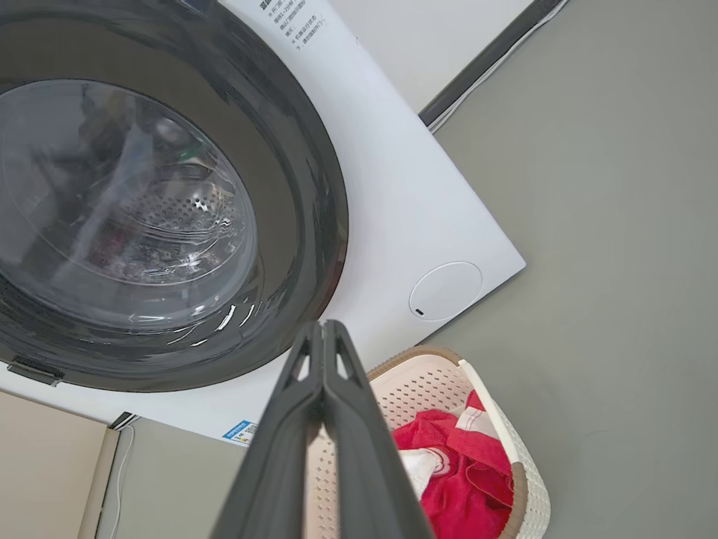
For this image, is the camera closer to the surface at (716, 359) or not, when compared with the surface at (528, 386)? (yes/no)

Yes

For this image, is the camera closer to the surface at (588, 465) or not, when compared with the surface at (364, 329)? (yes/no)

Yes

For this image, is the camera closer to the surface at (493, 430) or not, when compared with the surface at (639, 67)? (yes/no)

Yes

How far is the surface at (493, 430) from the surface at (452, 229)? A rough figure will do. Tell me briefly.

Straight line: 232 millimeters.

